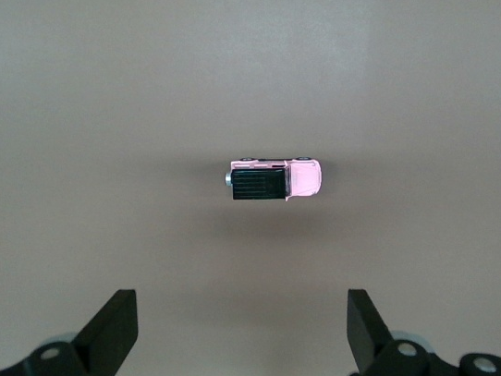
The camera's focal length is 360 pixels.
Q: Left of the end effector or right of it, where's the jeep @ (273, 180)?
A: right
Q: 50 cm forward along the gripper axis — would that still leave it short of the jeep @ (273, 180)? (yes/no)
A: No.
